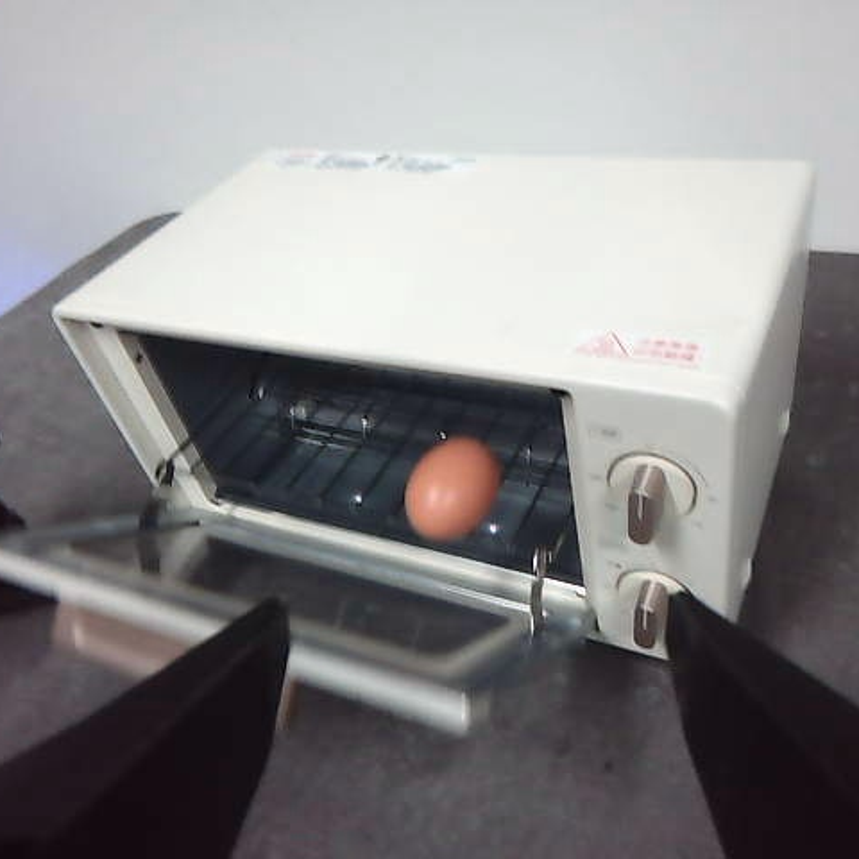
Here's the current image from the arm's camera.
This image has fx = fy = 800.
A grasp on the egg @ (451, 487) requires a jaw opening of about 5.7 centimetres.
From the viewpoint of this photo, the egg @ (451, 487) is 41.5 centimetres away.
